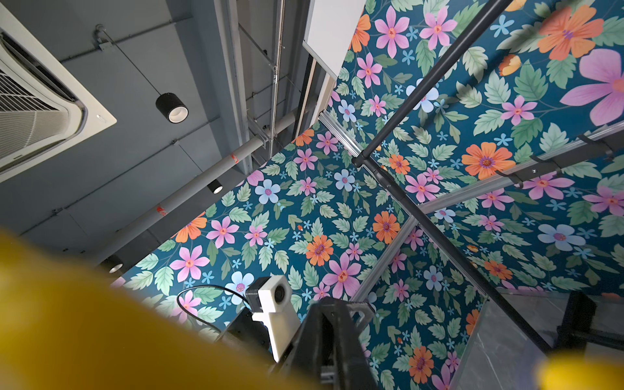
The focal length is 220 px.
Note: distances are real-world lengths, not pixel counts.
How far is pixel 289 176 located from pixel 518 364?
0.853m

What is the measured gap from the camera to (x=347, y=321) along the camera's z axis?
3.16 inches

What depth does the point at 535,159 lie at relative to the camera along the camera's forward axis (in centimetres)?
43.7

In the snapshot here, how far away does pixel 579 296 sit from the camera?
0.580 metres

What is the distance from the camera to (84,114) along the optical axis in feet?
4.173

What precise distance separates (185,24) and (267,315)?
275.6cm

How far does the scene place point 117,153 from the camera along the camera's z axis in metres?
2.605

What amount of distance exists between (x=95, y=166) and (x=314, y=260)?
3177 millimetres

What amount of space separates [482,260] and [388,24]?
79.4cm

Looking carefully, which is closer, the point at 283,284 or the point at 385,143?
the point at 283,284

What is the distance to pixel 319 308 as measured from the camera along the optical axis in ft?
0.292

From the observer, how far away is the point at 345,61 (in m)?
0.677

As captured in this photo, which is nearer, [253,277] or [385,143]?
[253,277]

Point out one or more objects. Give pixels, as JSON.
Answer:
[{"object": "hanger", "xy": [67, 320]}]

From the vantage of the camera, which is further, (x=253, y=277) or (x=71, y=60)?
(x=71, y=60)

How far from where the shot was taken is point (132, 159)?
282.2cm

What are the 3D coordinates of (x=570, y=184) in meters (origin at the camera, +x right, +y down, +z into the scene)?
(0.540, -0.010, 0.475)

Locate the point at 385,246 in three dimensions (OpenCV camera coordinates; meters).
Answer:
(0.243, 0.199, 0.836)
